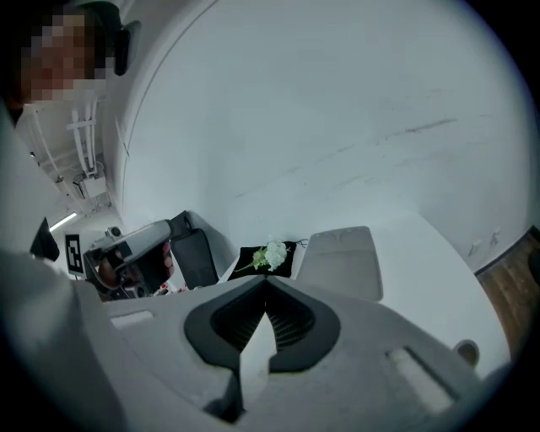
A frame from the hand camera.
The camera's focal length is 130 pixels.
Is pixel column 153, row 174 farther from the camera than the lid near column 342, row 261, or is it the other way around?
pixel column 153, row 174
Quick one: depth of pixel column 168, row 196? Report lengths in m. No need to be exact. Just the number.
0.87
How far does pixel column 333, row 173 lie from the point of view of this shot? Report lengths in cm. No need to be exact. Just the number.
40
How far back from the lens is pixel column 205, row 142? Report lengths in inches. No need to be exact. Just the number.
21
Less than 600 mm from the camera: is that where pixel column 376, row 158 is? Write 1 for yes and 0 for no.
1
